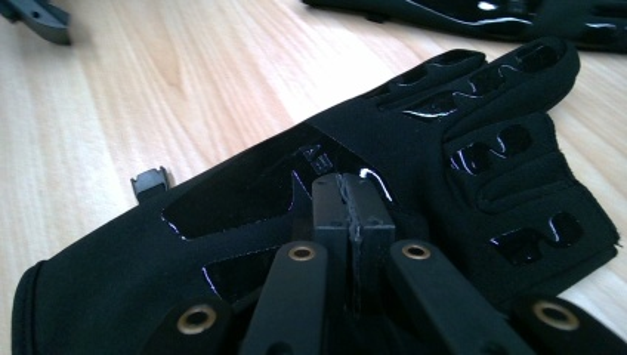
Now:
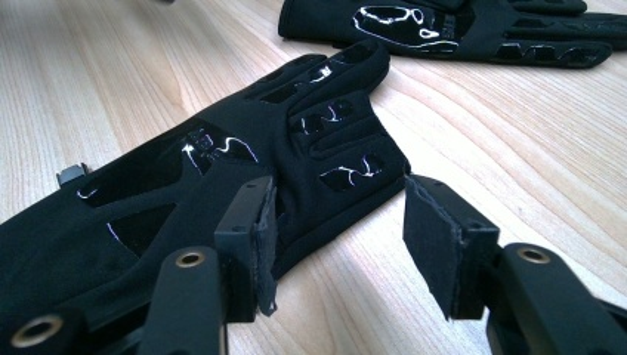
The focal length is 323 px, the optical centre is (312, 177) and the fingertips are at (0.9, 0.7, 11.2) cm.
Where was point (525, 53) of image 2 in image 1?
[617, 37]
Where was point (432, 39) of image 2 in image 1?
[493, 14]
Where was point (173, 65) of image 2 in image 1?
[172, 35]
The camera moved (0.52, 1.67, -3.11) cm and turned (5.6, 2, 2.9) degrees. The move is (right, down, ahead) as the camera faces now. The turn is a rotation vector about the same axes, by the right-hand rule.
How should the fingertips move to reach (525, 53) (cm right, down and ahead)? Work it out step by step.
Match in image 1: (617, 37)
Lens distortion: small
Without the rotation = (617, 37) rotated by (-5.6, -2, -2.9) degrees = (579, 63)
Parallax in x = 579 − 525 = 54 px
Pixels from centre = 579 − 312 = 267 px
Depth = (focal length × move right − pixels from centre × move ahead) / parallax = (323 × 0.52 − 267 × (-3.11)) / 54 = (167.96 − (-830.37)) / 54 = 998.33 / 54 = 18.5 cm
Right of the camera = (x − centre x) × depth / focal length = (525 − 312) × 18.5 / 323 = 12.2 cm
Down from the camera = (y − centre y) × depth / focal length = (53 − 177) × 18.5 / 323 = -7.1 cm
Offset = (right, down, depth) − fingertips = (12.2, -7.1, 18.5) − (0.9, 0.7, 11.2) = (11.3, -7.8, 7.3) cm
Between the fingers? no
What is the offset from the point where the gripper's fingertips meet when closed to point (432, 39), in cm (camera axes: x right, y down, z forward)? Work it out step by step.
Match in image 1: (493, 14)
Lens distortion: small
Without the rotation = (493, 14) rotated by (-5.6, -2, -2.9) degrees = (464, 46)
Parallax in x = 464 − 432 = 32 px
Pixels from centre = 464 − 312 = 152 px
Depth = (focal length × move right − pixels from centre × move ahead) / parallax = (323 × 0.52 − 152 × (-3.11)) / 32 = (167.96 − (-472.72)) / 32 = 640.68 / 32 = 20.0 cm
Right of the camera = (x − centre x) × depth / focal length = (432 − 312) × 20.0 / 323 = 7.4 cm
Down from the camera = (y − centre y) × depth / focal length = (39 − 177) × 20.0 / 323 = -8.5 cm
Offset = (right, down, depth) − fingertips = (7.4, -8.5, 20.0) − (0.9, 0.7, 11.2) = (6.5, -9.2, 8.8) cm
Between the fingers? no
